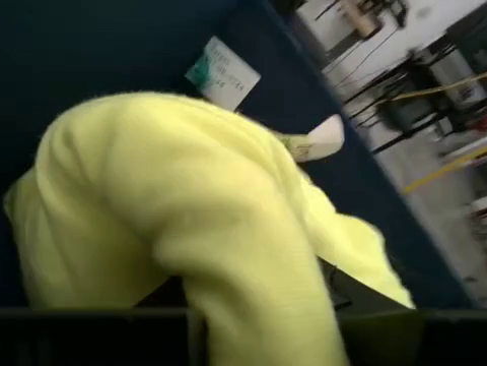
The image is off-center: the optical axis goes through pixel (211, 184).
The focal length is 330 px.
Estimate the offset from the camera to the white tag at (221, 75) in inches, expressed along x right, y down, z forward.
(0.2, -2.7, 8.2)
